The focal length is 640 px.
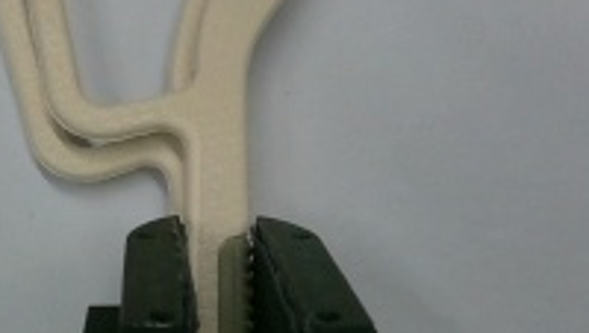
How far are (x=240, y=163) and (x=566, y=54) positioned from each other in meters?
0.079

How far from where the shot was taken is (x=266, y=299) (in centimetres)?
8.2

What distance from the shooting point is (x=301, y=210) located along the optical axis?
0.118 metres

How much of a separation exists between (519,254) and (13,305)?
0.088 metres

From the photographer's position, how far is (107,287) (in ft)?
0.299

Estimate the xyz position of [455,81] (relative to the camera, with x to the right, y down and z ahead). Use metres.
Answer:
(0.030, -0.016, 0.136)

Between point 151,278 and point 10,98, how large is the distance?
48 mm

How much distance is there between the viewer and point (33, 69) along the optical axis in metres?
0.103

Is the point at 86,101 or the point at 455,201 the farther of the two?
the point at 455,201

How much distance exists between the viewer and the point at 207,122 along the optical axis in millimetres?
97

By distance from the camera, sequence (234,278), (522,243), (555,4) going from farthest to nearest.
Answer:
(555,4) > (522,243) > (234,278)

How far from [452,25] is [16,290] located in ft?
0.328

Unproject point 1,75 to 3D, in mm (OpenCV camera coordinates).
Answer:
(-51, -16, 106)

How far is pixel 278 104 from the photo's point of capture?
0.127 meters

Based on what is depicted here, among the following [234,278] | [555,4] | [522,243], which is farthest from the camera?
[555,4]

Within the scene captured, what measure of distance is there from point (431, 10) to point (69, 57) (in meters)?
0.076

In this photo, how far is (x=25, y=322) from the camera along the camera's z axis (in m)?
0.087

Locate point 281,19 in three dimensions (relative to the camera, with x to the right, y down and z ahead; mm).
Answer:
(-3, -28, 128)

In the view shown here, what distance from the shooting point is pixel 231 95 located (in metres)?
0.099

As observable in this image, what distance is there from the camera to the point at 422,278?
11.8 centimetres

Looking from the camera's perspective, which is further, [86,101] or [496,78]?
[496,78]
